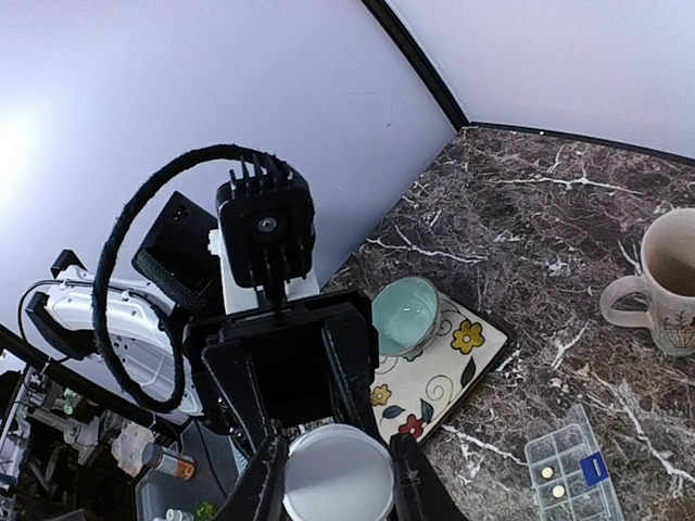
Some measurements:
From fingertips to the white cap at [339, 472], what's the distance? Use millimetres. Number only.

15

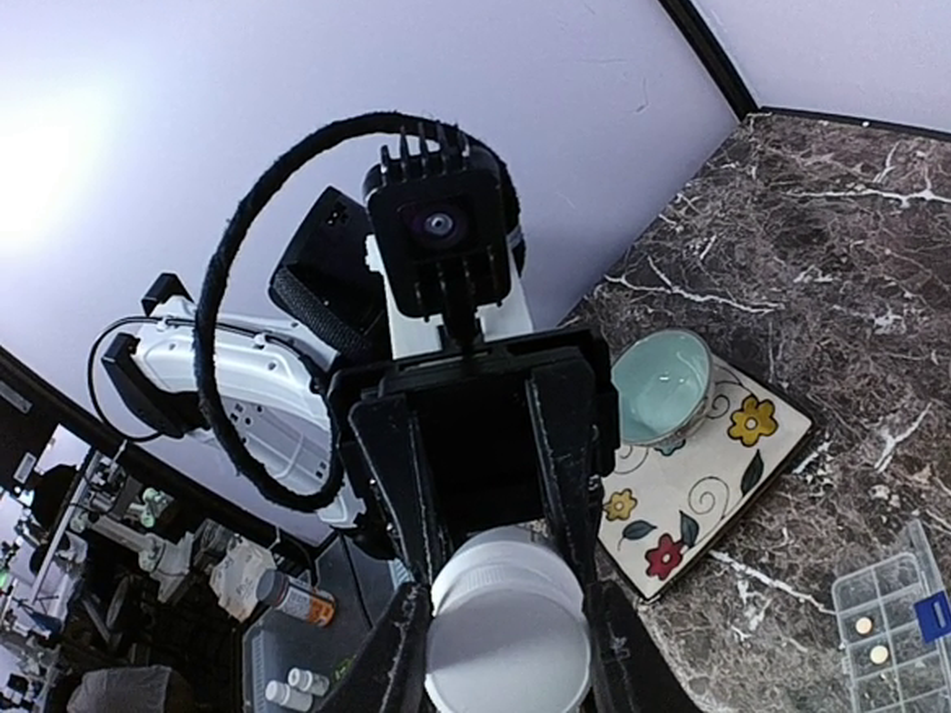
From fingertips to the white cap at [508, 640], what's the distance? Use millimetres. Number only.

16

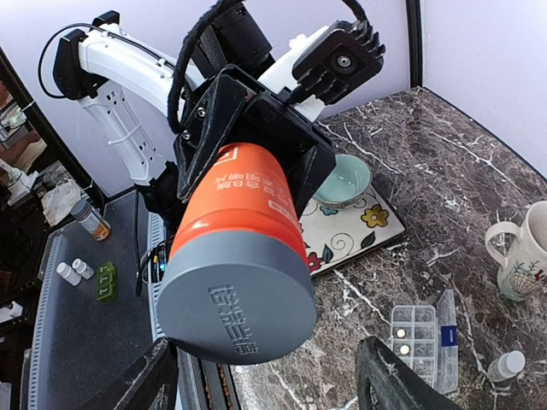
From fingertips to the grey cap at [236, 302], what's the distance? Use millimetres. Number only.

29

